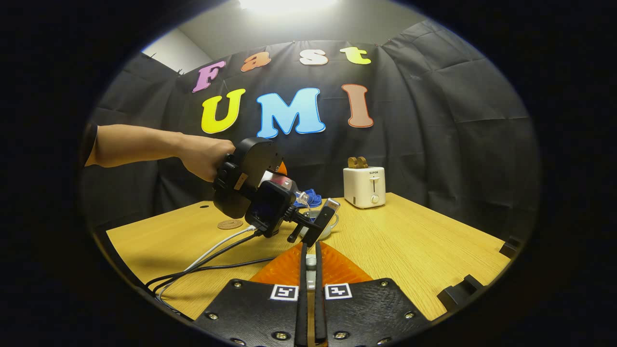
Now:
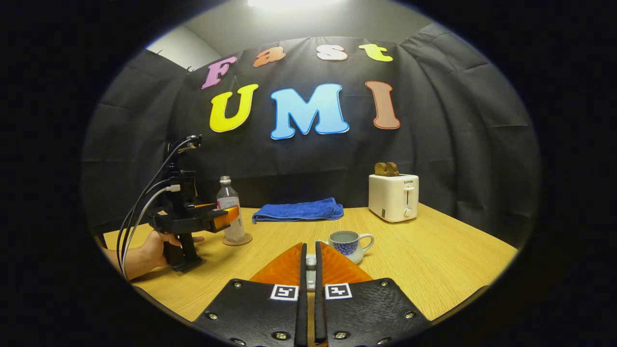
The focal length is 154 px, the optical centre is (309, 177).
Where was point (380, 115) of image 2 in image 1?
[354, 115]
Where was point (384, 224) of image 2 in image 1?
[355, 210]
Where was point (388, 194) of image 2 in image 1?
[357, 184]
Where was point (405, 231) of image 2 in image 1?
[373, 216]
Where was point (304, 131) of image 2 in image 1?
[286, 131]
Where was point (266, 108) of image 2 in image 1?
[252, 111]
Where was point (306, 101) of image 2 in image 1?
[288, 104]
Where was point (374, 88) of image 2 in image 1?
[350, 90]
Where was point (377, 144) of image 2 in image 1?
[352, 141]
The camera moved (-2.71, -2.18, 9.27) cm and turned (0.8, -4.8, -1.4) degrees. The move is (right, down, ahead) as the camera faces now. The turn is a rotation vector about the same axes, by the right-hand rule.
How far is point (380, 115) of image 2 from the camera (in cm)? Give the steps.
Same point in image 1: (354, 115)
Lens distortion: too large to triangulate
Depth ≈ 62.0 cm
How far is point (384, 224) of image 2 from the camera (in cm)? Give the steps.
Same point in image 1: (355, 210)
Lens distortion: too large to triangulate
Depth ≈ 42.6 cm
